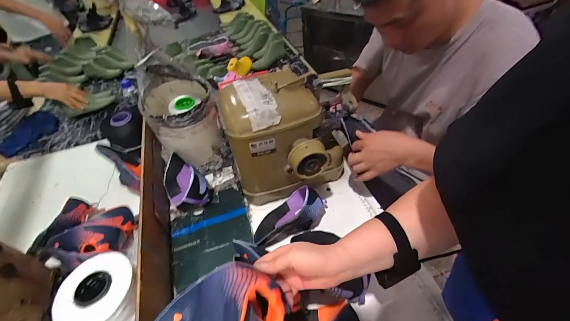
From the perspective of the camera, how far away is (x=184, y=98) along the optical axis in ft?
2.693

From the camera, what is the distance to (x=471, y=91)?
22.64 inches

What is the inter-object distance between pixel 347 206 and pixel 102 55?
1.535 m

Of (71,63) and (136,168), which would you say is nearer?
(136,168)

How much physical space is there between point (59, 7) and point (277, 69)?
208.3cm

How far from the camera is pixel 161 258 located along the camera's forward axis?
559 millimetres

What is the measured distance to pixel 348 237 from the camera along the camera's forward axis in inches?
15.00

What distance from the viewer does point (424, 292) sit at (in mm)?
525

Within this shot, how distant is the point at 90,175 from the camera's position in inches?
34.96

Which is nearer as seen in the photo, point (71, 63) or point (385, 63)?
point (385, 63)

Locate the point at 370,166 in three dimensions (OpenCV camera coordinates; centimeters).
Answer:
(19.6, 1.4, 59.0)

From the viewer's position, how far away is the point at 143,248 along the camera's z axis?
0.511 metres

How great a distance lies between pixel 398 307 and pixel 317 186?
0.335 metres

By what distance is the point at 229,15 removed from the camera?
1.894 meters

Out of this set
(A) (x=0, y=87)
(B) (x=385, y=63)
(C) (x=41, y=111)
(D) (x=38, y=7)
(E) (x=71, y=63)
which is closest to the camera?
(B) (x=385, y=63)

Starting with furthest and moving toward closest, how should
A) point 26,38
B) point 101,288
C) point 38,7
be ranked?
point 26,38 → point 38,7 → point 101,288

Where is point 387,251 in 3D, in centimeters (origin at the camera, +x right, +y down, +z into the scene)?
(14.6, 13.0, 37.0)

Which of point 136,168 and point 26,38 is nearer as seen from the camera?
point 136,168

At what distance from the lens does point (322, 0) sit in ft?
6.390

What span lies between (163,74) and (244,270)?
2.350 ft

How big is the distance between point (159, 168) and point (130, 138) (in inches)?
6.86

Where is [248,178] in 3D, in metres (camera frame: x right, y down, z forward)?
(-0.092, 0.045, 0.651)

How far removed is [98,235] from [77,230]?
0.170 ft
